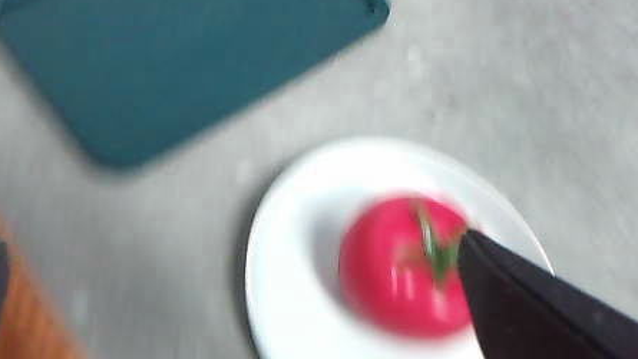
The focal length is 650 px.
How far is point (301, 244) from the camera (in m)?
0.383
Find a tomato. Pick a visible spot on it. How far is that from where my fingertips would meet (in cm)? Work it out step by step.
Where the fingertips would meet: at (240, 252), depth ≈ 12.3 cm
Tomato: at (399, 252), depth ≈ 33.8 cm
Ahead = object depth − fingertip depth = 33.8 − 12.3 = 21.5 cm
Right of the fingertips ≈ 8.4 cm
Down from the fingertips ≈ 5.1 cm
Distance = √(ahead² + right² + down²) = √(21.5² + 8.4² + 5.1²) = 23.6 cm
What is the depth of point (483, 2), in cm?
54.3
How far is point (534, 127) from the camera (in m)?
0.475
